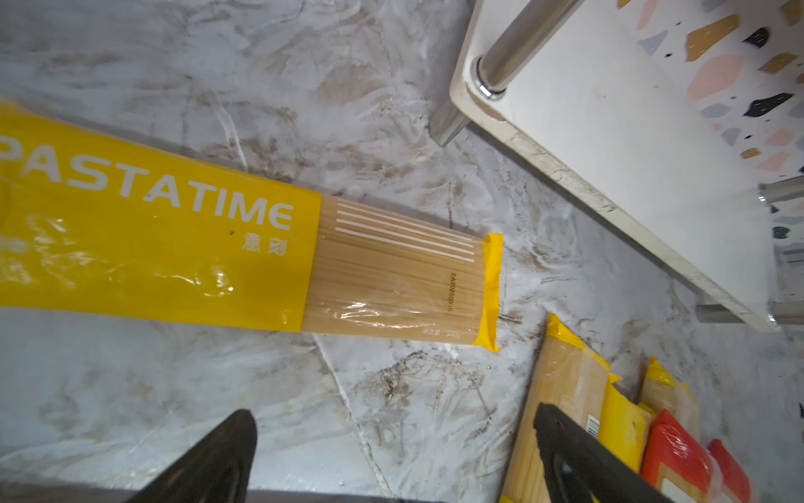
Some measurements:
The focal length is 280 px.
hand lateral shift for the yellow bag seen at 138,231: Left 12.5 centimetres
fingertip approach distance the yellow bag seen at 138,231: 7.0 centimetres
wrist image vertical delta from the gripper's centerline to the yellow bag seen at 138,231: Up 4.0 centimetres
